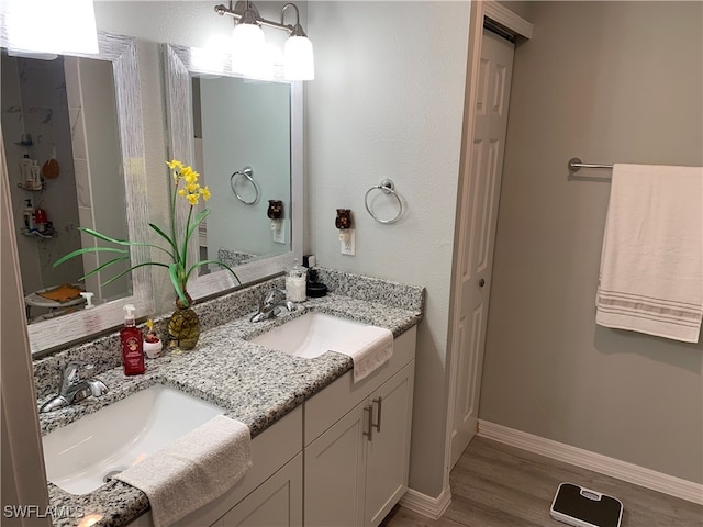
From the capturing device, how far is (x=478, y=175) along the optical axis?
7.16 ft

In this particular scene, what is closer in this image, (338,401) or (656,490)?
(338,401)

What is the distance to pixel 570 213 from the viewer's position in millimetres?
2395

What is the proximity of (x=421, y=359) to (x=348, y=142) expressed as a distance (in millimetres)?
919

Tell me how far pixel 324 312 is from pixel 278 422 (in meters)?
0.75

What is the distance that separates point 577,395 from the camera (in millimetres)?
2549

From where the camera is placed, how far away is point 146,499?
3.32 feet

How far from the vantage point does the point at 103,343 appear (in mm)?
1490

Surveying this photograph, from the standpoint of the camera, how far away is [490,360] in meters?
2.73

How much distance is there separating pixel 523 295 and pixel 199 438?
1.85 metres

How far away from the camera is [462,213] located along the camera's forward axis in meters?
1.97

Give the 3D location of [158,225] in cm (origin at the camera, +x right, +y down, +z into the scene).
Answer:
(-61, -12, 166)

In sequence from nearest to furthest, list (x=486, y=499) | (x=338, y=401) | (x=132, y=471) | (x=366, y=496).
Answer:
(x=132, y=471)
(x=338, y=401)
(x=366, y=496)
(x=486, y=499)

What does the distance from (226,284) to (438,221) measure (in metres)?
0.82

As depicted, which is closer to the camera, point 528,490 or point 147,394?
point 147,394

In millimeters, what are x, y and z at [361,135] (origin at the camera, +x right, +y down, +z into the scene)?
(41, -499, 2055)

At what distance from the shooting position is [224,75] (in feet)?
5.93

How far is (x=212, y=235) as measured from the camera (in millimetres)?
1883

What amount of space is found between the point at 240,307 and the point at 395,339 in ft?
1.93

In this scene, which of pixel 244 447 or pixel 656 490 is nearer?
pixel 244 447

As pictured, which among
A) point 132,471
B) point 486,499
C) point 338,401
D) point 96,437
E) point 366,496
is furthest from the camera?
point 486,499

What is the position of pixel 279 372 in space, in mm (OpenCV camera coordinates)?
(-207, 315, 1518)

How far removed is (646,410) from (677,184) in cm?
103
